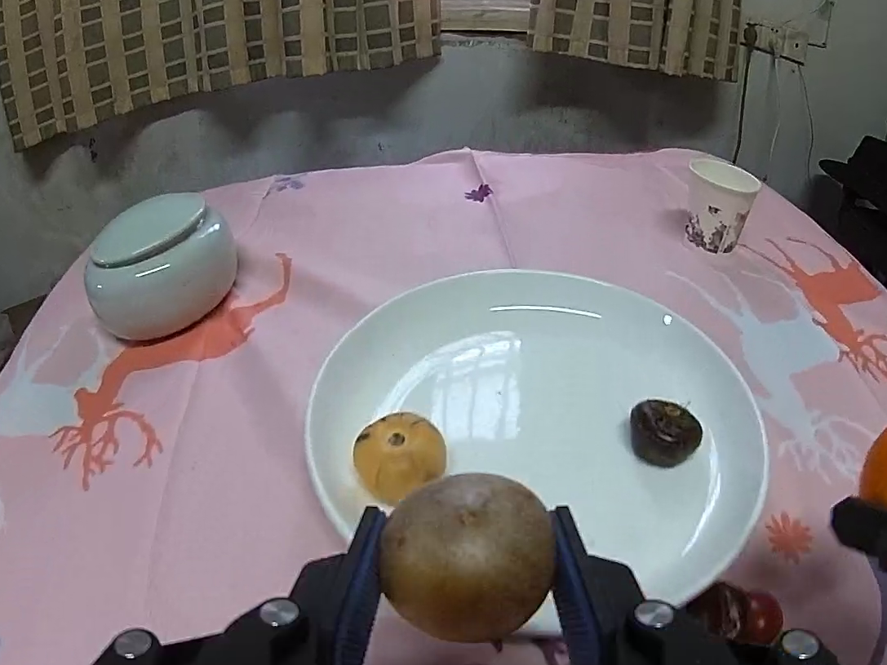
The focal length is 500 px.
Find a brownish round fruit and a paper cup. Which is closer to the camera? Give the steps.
Brownish round fruit: at (466, 551), depth ≈ 9.6 cm
Paper cup: at (725, 191), depth ≈ 37.8 cm
Comparison: 9.6 < 37.8
Closer: brownish round fruit
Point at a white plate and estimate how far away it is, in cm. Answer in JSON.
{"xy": [529, 368], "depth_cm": 32.5}
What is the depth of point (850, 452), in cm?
27.3
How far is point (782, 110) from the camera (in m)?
0.950
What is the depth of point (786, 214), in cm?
51.2
